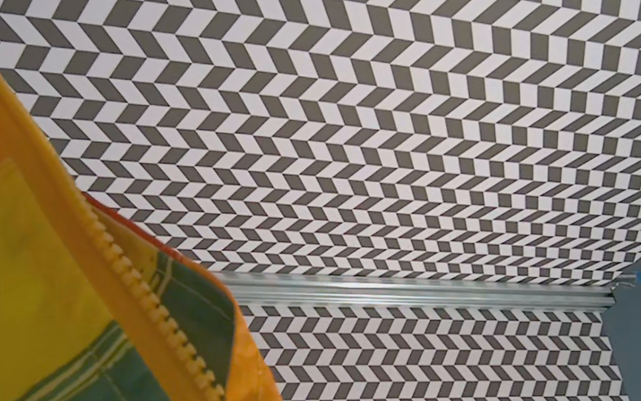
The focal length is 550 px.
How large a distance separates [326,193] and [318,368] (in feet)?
0.759

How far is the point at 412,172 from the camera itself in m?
0.699

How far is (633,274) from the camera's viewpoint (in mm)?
916

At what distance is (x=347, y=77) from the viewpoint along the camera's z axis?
23.06 inches

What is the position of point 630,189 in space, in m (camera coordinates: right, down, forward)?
(0.407, -0.005, 0.765)

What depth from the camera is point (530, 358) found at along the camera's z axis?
836 mm

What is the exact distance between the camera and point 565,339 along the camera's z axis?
0.869 metres

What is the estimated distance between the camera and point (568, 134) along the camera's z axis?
0.679 metres

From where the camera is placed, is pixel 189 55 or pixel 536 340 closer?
pixel 189 55

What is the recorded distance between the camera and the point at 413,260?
0.835m

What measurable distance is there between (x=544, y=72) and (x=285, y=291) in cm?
41.4

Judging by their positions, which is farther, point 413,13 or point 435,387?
point 435,387

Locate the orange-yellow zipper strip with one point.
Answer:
[192,363]

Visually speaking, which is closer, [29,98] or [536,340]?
[29,98]

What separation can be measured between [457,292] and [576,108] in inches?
12.68

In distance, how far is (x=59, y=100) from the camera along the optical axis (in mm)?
562

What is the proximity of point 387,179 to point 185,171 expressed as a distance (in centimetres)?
24.3

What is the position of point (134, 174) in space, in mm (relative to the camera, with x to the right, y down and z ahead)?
(-210, -22, 642)
